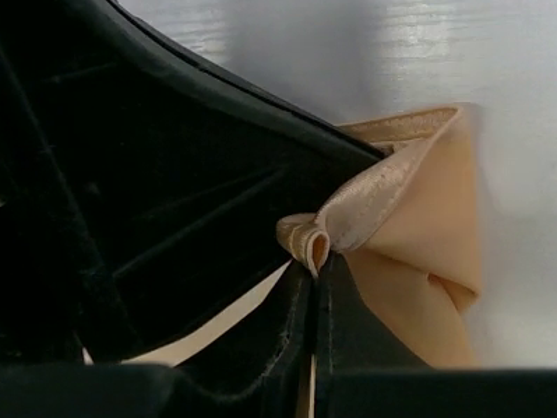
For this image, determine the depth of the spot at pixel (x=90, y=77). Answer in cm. 9.4 cm.
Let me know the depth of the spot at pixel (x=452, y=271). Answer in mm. 149 mm.
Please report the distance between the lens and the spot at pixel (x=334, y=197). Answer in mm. 138 mm.
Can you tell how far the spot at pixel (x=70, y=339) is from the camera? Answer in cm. 11.3 cm.
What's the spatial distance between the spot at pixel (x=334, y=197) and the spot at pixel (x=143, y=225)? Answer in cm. 4.8 cm.
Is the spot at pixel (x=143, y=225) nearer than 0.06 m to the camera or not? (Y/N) N.
